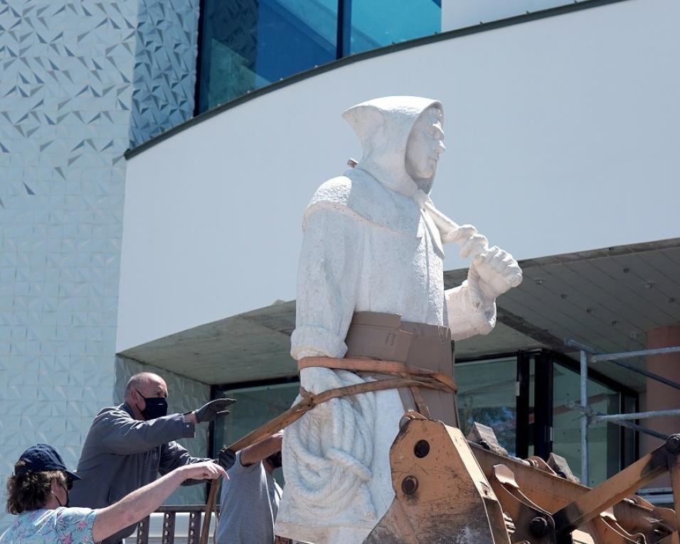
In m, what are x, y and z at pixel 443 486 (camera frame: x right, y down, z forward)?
(0.28, 0.58, 3.37)

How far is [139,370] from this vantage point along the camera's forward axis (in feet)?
41.1

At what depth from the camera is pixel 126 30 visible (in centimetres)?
1243

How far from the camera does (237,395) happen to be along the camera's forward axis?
14.4 m

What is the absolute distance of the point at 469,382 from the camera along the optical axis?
1276 centimetres

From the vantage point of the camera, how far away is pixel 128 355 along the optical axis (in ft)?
39.9

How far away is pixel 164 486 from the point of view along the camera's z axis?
3.95 meters

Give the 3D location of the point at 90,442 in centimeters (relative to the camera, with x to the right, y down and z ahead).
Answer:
(-111, 76, 554)

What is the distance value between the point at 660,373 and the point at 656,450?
8.49 metres

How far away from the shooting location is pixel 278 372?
45.8ft

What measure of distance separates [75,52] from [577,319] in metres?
5.57

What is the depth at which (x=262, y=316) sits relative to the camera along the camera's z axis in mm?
11070

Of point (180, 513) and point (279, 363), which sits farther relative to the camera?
point (279, 363)

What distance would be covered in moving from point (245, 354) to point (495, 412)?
2.61 meters

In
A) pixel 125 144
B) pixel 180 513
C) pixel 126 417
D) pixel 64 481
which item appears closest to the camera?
pixel 64 481

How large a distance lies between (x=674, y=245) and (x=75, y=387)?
5970mm

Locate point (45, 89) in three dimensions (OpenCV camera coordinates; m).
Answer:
(-2.94, -1.82, 12.39)

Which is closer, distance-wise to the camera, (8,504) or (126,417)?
(8,504)

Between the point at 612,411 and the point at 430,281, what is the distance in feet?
29.6

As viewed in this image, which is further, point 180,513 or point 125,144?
point 125,144

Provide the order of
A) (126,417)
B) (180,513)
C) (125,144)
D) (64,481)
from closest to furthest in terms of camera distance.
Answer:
(64,481) < (126,417) < (180,513) < (125,144)

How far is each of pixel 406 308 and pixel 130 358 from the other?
7.82 m

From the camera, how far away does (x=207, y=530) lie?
473 centimetres
